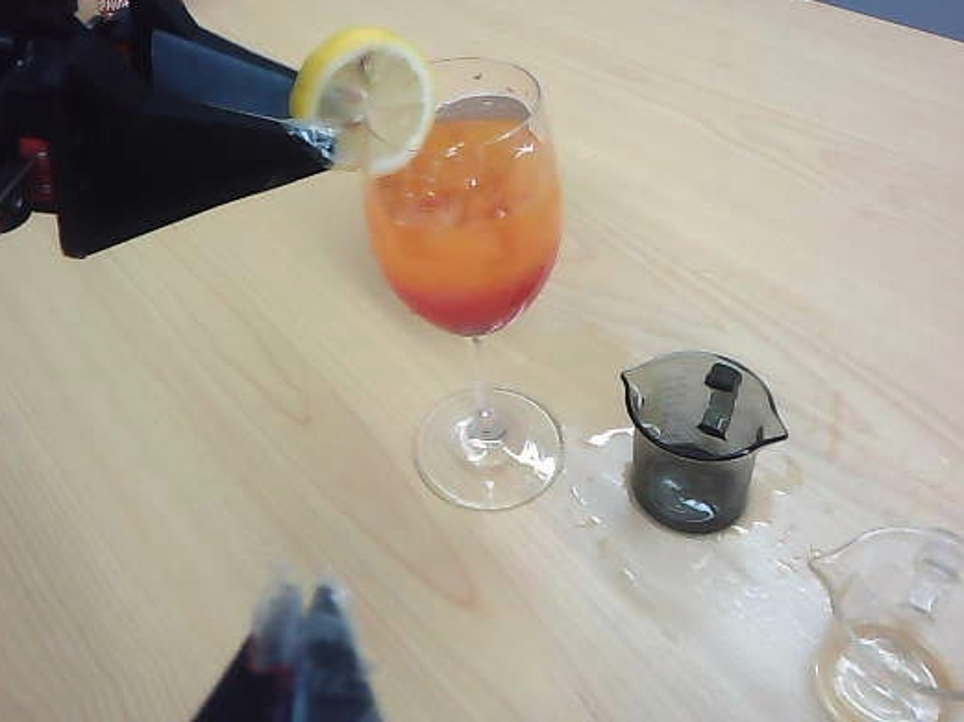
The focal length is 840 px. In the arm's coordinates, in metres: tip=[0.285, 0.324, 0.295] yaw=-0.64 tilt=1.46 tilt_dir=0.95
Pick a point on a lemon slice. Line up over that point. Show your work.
Lemon slice: pixel (365, 84)
Spot straight below the gripper: below the image
Gap right in the image ≈ -0.006 m
Gap up in the image ≈ 0.197 m
Image right, in the arm's axes = (cos(yaw), sin(yaw)) = (cos(-0.64), sin(-0.64)) = (0.802, -0.597)
Image up, in the arm's axes = (-sin(yaw), cos(yaw)) = (0.597, 0.802)
Move = gap right × image right + gap up × image up = -0.006 × (0.802, -0.597) + 0.197 × (0.597, 0.802) = (0.113, 0.162) m
New position = tip + move = (0.285, 0.324) + (0.113, 0.162) = (0.398, 0.486) m
Length of the move = √(0.113² + 0.162²) = 0.198 m
Lined up before the move (within 0.02 m)? 0.198 ≥ 0.02, so no
